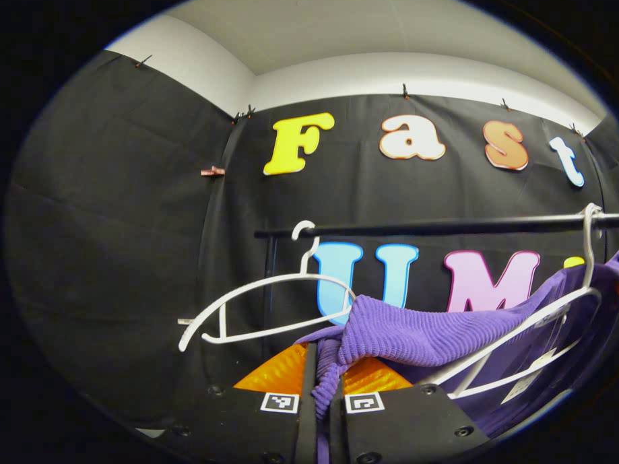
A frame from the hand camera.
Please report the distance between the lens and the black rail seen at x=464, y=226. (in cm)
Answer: 17.1
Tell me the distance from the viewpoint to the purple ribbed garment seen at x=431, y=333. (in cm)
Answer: 10.3
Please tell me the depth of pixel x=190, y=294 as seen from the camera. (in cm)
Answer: 71.6
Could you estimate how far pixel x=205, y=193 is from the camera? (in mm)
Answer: 890
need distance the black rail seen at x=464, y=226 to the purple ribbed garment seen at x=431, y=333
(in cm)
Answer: 12.8
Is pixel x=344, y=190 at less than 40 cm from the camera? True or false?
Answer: False.
